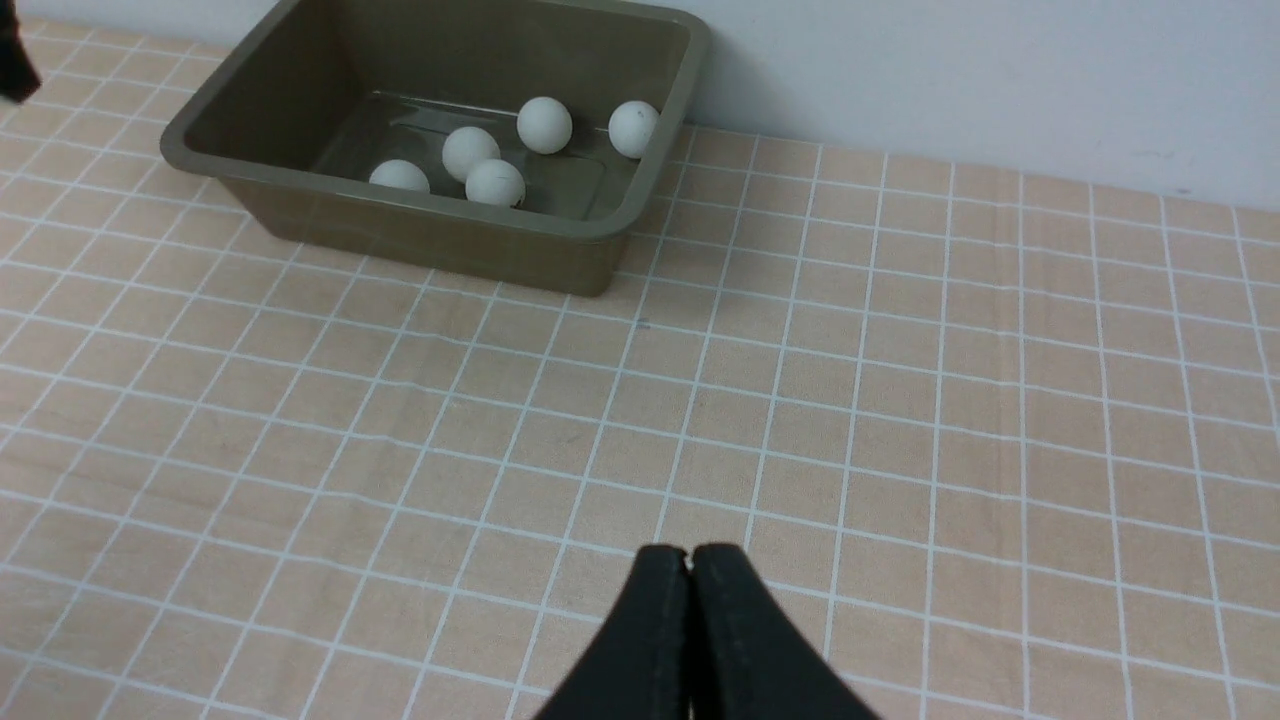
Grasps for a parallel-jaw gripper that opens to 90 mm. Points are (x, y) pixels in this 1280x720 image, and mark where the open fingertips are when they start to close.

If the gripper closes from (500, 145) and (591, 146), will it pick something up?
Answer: Yes

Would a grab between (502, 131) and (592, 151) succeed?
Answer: Yes

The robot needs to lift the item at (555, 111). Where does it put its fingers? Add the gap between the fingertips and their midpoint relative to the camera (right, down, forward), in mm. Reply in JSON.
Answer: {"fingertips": [[508, 143], [584, 143]], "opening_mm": 56, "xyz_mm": [-83, -172, 668]}

